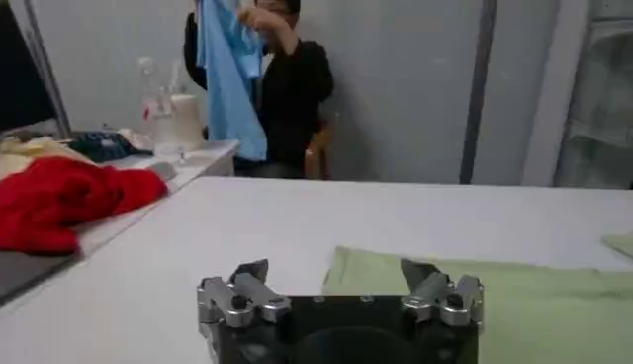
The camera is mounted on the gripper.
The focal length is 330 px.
(1) Can you tell how far pixel column 205, row 346 is from the camera? Give it in cm. Tell me briefly.
Solution: About 27.7 cm.
(2) Distance of pixel column 421, row 125 relative to pixel column 335, row 198? Give it in cm. Tell me briefly.
Solution: About 139.0 cm, straight-line.
(3) Distance of pixel column 205, row 346 relative to pixel column 322, row 195? Give it in cm. Answer in a sentence.
Solution: I'd say 33.0 cm.
(4) How much is the distance from pixel column 575, row 279 to pixel column 612, row 283? Give it in cm. Answer in a sentence.
Solution: I'd say 3.4 cm.
(5) Okay, pixel column 322, row 195 versus pixel column 612, row 283: which one's closer to the camera? Tell me briefly.
Solution: Pixel column 612, row 283, I think.
(6) Could you estimate how much farther pixel column 421, row 125 is from the camera than pixel column 575, row 279? Give it in cm. Tell me briefly.
Solution: Just about 144.1 cm.
(7) Ranking pixel column 410, row 102 and pixel column 335, row 198 by distance from the camera, which comes out farther? Answer in a sentence.
Solution: The more distant is pixel column 410, row 102.
